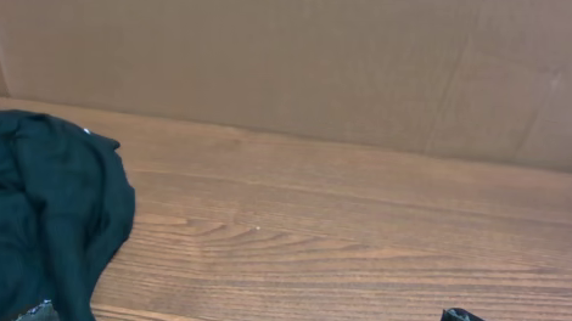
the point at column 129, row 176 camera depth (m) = 0.450
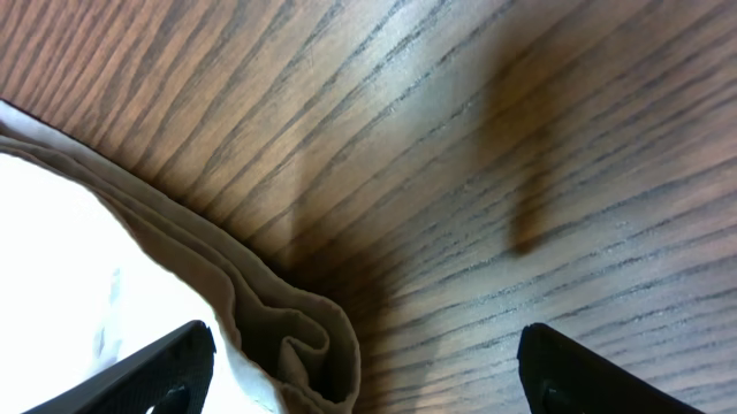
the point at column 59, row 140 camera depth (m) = 0.144
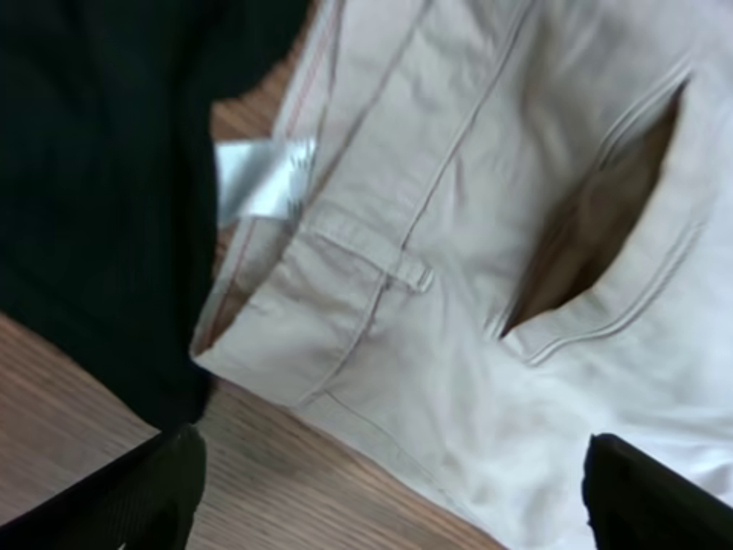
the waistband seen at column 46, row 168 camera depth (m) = 0.195
